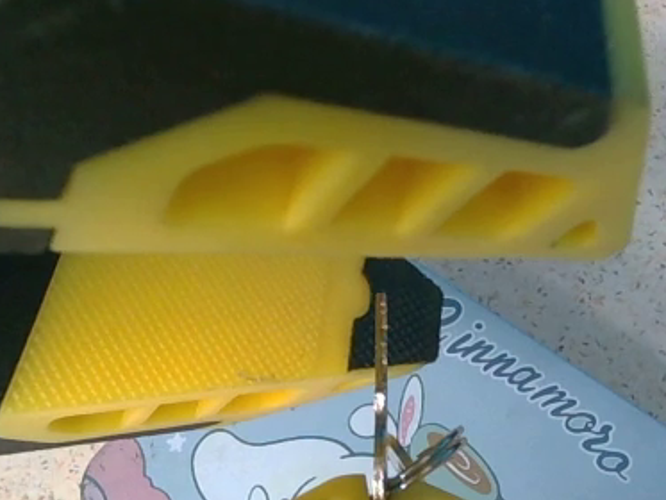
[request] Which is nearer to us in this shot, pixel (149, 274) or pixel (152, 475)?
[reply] Pixel (149, 274)
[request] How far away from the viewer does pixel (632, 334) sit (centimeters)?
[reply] 29.4 centimetres
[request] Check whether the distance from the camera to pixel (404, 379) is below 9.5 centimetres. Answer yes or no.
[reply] No
